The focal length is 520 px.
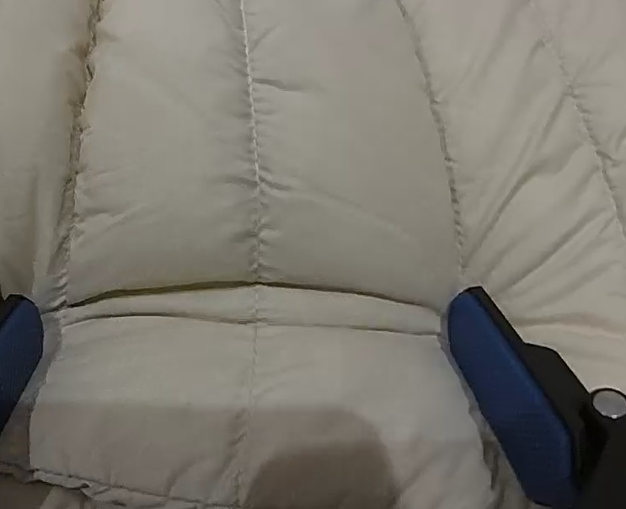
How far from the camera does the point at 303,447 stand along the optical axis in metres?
0.092

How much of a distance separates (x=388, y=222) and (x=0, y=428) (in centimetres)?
9.2

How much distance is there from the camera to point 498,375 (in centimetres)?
9.2

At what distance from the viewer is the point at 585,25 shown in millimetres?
154

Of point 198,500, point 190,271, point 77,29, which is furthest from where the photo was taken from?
point 77,29

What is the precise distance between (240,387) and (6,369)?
0.045 m

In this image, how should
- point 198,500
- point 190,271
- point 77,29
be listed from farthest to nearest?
point 77,29
point 190,271
point 198,500

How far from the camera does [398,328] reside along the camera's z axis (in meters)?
0.108

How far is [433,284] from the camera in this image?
0.113m

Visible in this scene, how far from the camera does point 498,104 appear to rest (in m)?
0.138

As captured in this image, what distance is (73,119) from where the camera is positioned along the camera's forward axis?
0.391ft

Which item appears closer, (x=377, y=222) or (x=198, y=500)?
(x=198, y=500)

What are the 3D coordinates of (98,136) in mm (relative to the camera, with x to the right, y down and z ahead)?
(-53, -28, 119)

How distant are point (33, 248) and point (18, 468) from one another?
49 millimetres

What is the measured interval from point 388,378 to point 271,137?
0.206 feet

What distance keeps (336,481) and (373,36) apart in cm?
11.9

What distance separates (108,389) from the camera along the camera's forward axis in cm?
9.4

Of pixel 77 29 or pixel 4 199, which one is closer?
pixel 4 199

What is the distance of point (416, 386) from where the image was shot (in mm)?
101

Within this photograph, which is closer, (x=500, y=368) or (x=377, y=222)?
(x=500, y=368)

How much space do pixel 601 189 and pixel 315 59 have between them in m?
0.089

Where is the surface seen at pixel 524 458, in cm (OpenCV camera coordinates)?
(3.8, 3.7, 8.2)

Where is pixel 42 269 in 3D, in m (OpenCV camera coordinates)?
(-0.059, 0.005, 0.104)
